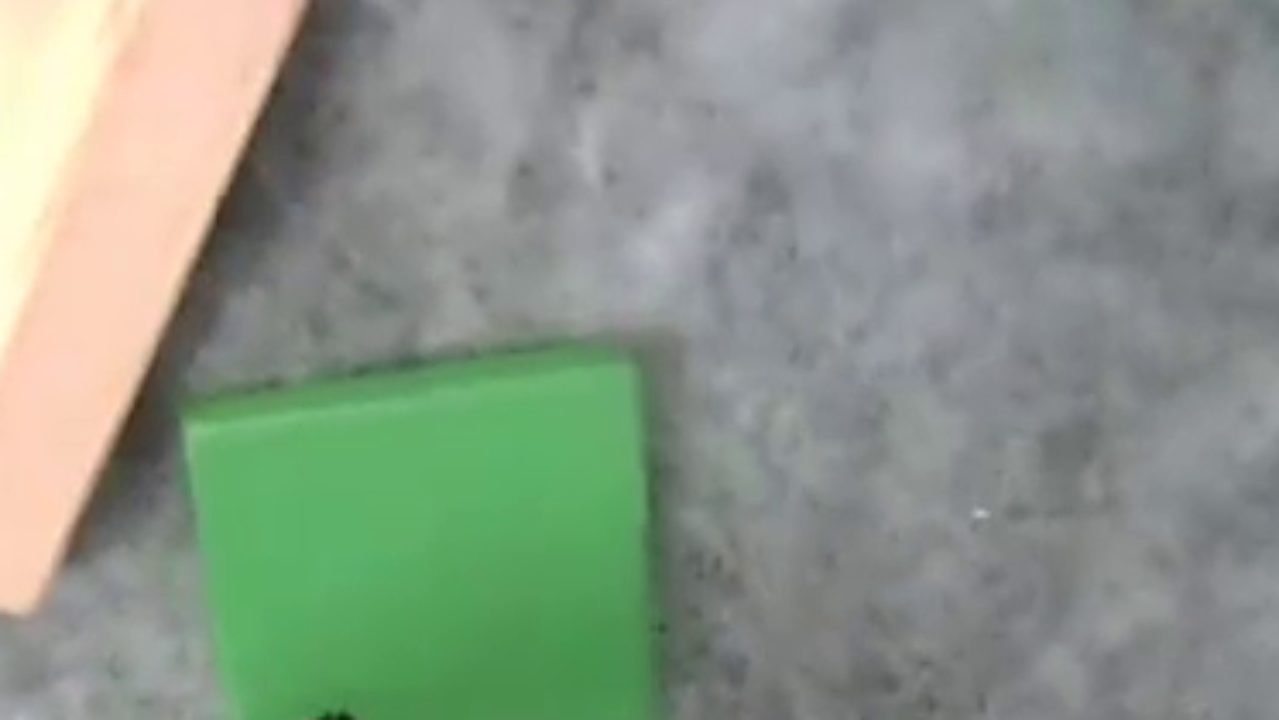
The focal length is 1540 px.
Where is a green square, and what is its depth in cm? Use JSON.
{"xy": [426, 560], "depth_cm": 12.1}
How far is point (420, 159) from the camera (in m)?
0.119
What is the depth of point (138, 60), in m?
0.108
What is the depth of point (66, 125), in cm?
11.4
